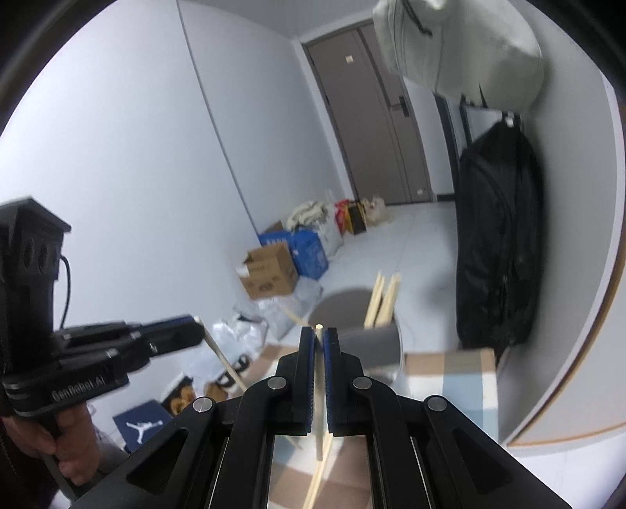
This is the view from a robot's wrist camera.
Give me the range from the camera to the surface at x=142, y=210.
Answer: approx. 81.8 cm
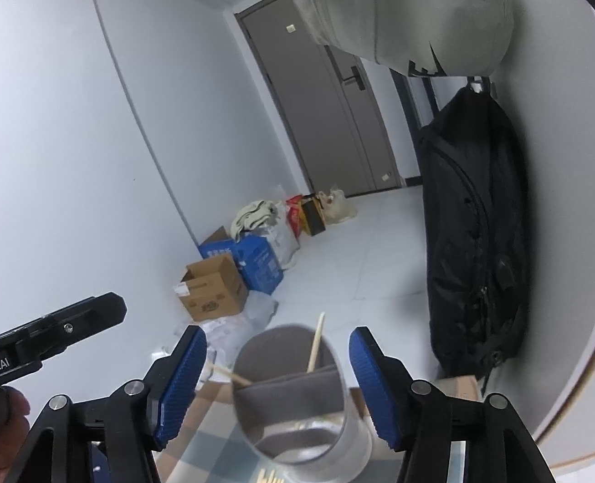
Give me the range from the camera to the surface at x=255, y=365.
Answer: approx. 25.9 cm
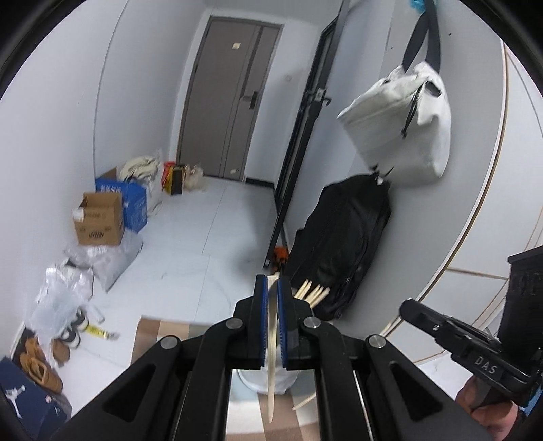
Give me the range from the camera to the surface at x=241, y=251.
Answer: approx. 132.6 cm
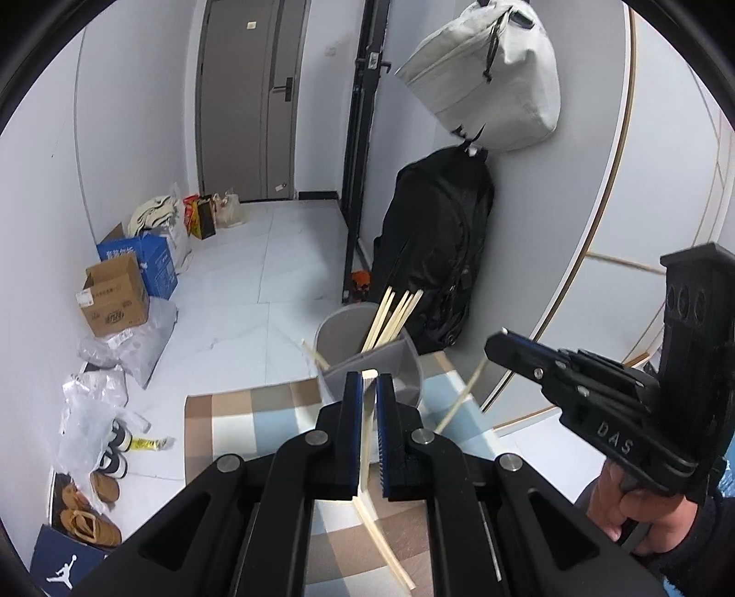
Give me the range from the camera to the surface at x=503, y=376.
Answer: approx. 47.7 cm
